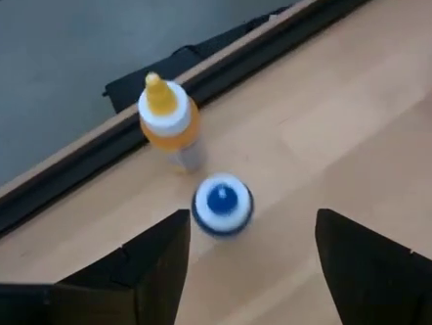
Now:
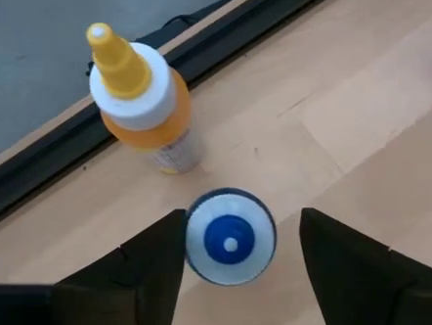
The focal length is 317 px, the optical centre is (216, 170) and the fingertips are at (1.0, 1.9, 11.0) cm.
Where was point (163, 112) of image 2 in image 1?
[183, 125]
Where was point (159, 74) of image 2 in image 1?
[182, 101]
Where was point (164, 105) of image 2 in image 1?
[183, 121]
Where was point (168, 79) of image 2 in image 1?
[187, 104]
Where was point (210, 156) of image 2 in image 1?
[211, 161]
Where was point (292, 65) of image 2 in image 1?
[276, 93]
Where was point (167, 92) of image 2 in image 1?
[186, 112]
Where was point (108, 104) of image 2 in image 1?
[150, 118]
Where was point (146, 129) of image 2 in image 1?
[171, 136]
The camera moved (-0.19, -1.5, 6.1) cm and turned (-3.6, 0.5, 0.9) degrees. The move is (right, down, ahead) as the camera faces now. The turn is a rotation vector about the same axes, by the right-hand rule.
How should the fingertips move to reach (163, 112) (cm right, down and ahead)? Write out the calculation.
In image 1: (183, 125)
Lens distortion: small
Without the rotation = (183, 125) rotated by (3.6, -0.5, -0.9) degrees = (179, 105)
Shift in x = 179 - 163 = 16 px
Pixels from centre = 179 - 216 = -37 px
Depth = (focal length * move right - pixels from centre * move ahead) / shift = (317 * (-0.19) - (-37) * 6.1) / 16 = (-60.23 - (-225.7)) / 16 = 165.47 / 16 = 10.3 cm
Right of the camera = (x - centre x) * depth / focal length = (163 - 216) * 10.3 / 317 = -1.7 cm
Down from the camera = (y - centre y) * depth / focal length = (112 - 170) * 10.3 / 317 = -1.9 cm
Offset = (right, down, depth) - fingertips = (-1.7, -1.9, 10.3) - (1.0, 1.9, 11.0) = (-2.7, -3.8, -0.7) cm
Between the fingers? no
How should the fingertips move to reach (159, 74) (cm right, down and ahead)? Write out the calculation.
In image 1: (182, 101)
Lens distortion: small
Without the rotation = (182, 101) rotated by (3.6, -0.5, -0.9) degrees = (177, 80)
Shift in x = 177 - 159 = 18 px
Pixels from centre = 177 - 216 = -39 px
Depth = (focal length * move right - pixels from centre * move ahead) / shift = (317 * (-0.19) - (-39) * 6.1) / 18 = (-60.23 - (-237.9)) / 18 = 177.67 / 18 = 9.9 cm
Right of the camera = (x - centre x) * depth / focal length = (159 - 216) * 9.9 / 317 = -1.8 cm
Down from the camera = (y - centre y) * depth / focal length = (74 - 170) * 9.9 / 317 = -3.0 cm
Offset = (right, down, depth) - fingertips = (-1.8, -3.0, 9.9) - (1.0, 1.9, 11.0) = (-2.8, -4.9, -1.1) cm
Between the fingers? no
